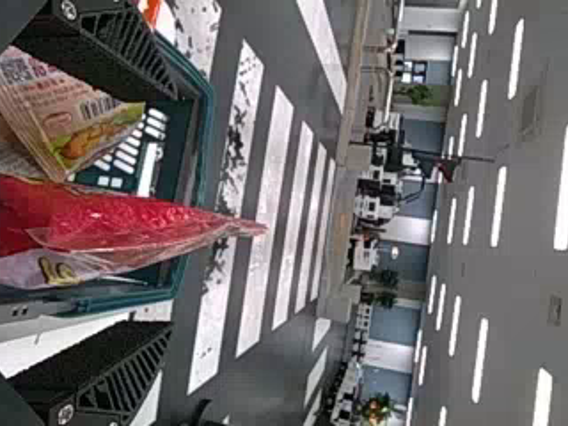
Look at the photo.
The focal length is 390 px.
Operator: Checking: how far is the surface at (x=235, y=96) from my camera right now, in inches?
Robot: Roughly 98.5 in
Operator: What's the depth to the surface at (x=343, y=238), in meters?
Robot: Roughly 7.395 m
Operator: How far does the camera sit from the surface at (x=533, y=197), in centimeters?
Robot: Roughly 439.7 cm
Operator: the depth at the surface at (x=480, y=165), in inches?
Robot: Roughly 296.8 in
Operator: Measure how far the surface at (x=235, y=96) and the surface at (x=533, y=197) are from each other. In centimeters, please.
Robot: Roughly 388.0 cm
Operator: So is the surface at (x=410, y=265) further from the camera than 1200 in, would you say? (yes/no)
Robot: No
